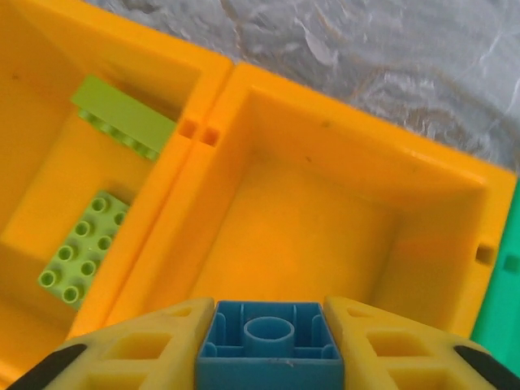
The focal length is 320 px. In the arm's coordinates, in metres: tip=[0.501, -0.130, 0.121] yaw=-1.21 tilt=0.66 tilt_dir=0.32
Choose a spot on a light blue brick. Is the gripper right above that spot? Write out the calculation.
Light blue brick: pixel (268, 329)
Where the gripper would land: (268, 315)
Gap right in the picture ≈ -0.001 m
Gap up in the picture ≈ -0.002 m
Picture right, in the arm's axes = (cos(yaw), sin(yaw)) = (cos(-1.21), sin(-1.21)) = (0.353, -0.936)
Picture up, in the arm's axes = (-sin(yaw), cos(yaw)) = (0.936, 0.353)
Move = gap right · picture right + gap up · picture up = -0.001 · (0.353, -0.936) + (-0.002) · (0.936, 0.353) = (-0.002, 0.000) m
New position = tip + move = (0.501, -0.130) + (-0.002, 0.000) = (0.499, -0.130) m
Length of the move = √((-0.002)² + 0.000²) = 0.002 m
Lined up (within 0.02 m)? 0.002 < 0.02, so yes
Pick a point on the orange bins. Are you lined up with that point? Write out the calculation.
Orange bins: pixel (357, 122)
Where the gripper would land: (268, 315)
Gap right in the picture ≈ 0.036 m
Gap up in the picture ≈ 0.069 m
Picture right, in the arm's axes = (cos(yaw), sin(yaw)) = (cos(-1.21), sin(-1.21)) = (0.353, -0.936)
Picture up, in the arm's axes = (-sin(yaw), cos(yaw)) = (0.936, 0.353)
Move = gap right · picture right + gap up · picture up = 0.036 · (0.353, -0.936) + 0.069 · (0.936, 0.353) = (0.077, -0.009) m
New position = tip + move = (0.501, -0.130) + (0.077, -0.009) = (0.578, -0.139) m
Length of the move = √(0.077² + (-0.009)²) = 0.078 m
Lined up (within 0.02 m)? 0.078 ≥ 0.02, so no
